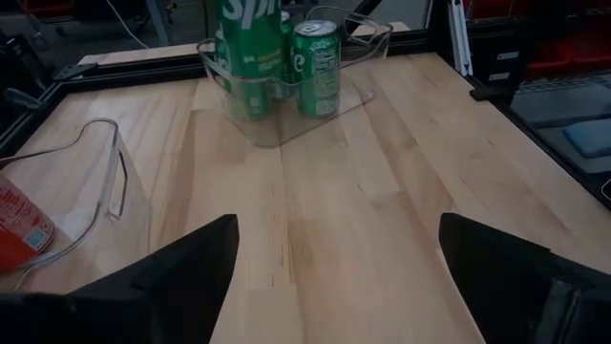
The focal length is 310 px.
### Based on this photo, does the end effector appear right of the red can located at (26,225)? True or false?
True

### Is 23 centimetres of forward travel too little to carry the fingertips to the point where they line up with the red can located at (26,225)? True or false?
False

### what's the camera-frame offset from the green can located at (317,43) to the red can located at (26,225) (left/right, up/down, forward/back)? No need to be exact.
Left 28 centimetres / down 21 centimetres / back 9 centimetres

